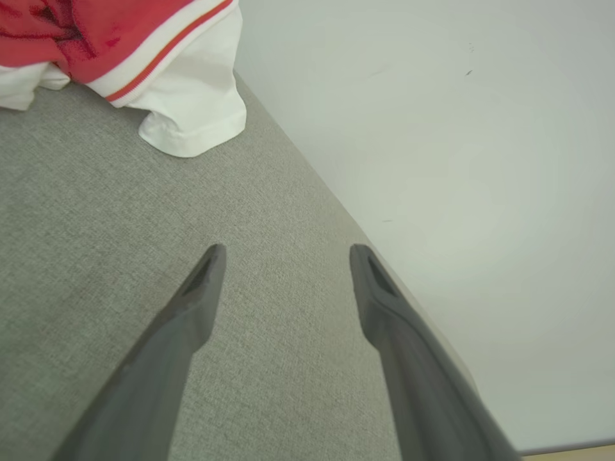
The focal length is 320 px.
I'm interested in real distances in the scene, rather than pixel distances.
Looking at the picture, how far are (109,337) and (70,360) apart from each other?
0.052ft

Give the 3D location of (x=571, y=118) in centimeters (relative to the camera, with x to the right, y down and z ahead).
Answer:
(40.5, -17.2, 49.2)

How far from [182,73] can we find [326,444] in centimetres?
24.5

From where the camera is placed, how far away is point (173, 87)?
6.90 inches

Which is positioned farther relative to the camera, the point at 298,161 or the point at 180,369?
the point at 298,161

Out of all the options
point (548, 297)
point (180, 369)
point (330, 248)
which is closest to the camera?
point (180, 369)

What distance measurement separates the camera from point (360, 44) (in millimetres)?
453

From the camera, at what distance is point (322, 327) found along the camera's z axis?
9.53 inches

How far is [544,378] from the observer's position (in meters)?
0.90

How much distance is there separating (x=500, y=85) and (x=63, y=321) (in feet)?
1.90

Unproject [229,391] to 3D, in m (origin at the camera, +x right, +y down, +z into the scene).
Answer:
(-0.040, 0.082, 0.158)

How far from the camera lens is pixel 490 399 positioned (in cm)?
97.8

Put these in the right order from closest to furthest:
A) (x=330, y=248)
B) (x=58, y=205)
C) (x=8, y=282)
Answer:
(x=8, y=282), (x=58, y=205), (x=330, y=248)

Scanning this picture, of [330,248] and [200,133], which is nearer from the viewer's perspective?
[200,133]

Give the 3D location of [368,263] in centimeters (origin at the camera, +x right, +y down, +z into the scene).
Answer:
(1.8, 1.0, 9.6)

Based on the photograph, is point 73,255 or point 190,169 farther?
point 190,169

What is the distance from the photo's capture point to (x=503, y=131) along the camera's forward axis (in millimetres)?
513

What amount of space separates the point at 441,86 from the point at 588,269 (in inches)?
19.99

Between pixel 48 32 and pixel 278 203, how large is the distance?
0.18 meters

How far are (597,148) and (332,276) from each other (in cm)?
52.9

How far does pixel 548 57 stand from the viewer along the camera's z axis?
1.463ft

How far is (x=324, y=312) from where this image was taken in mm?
251

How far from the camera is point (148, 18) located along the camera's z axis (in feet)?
0.47
